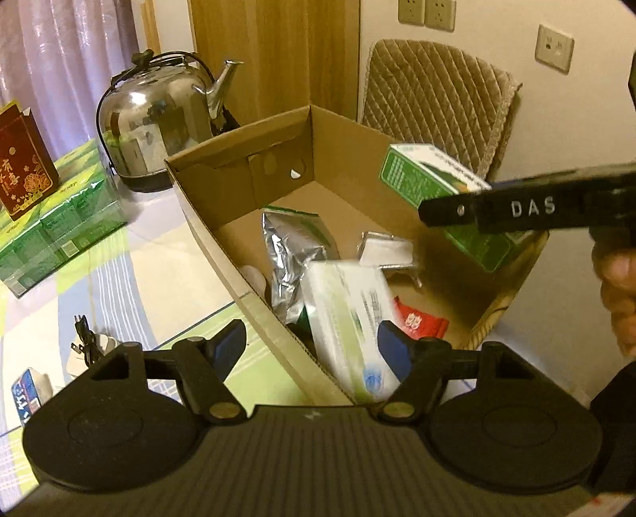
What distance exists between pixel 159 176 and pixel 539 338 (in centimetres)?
107.1

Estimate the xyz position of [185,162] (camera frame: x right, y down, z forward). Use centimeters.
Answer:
(-14.7, -10.5, 30.8)

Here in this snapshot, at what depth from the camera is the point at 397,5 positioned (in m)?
0.561

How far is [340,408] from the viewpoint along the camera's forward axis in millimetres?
62

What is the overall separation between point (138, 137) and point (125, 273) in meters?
0.235

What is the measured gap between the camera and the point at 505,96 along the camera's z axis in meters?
0.455

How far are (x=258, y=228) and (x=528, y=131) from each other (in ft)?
2.071

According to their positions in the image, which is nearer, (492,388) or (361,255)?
(492,388)

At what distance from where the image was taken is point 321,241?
1.031ft

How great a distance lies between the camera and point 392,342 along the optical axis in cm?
12.0

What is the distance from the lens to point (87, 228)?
0.359 meters

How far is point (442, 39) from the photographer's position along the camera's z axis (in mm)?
541

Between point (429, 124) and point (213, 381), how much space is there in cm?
75.0

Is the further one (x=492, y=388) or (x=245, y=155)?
(x=245, y=155)

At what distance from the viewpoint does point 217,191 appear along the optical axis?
1.184 ft

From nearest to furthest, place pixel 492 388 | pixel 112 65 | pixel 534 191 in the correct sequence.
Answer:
pixel 492 388 < pixel 534 191 < pixel 112 65

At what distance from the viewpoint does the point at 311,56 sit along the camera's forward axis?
0.671 metres

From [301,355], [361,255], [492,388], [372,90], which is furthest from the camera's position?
[372,90]

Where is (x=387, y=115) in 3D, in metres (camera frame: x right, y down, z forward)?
(0.204, -0.381, 0.738)

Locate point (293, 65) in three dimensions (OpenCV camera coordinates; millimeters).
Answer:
(-51, -489, 655)

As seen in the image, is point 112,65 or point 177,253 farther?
point 112,65

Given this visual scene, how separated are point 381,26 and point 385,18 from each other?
2.8cm

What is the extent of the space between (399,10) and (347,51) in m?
0.213
